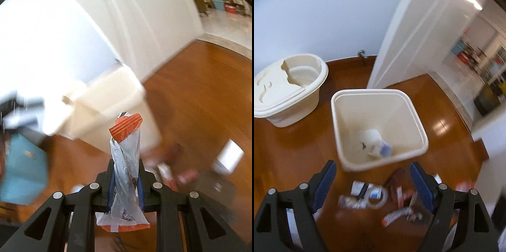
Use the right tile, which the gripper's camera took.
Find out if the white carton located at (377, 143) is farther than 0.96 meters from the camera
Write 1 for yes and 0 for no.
0
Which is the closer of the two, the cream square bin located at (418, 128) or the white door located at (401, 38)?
cream square bin
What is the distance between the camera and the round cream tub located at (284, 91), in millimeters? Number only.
288
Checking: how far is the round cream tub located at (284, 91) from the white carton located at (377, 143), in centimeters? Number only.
41.3
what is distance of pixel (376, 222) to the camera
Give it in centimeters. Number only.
36.6
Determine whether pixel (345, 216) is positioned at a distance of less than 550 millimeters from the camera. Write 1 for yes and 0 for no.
1
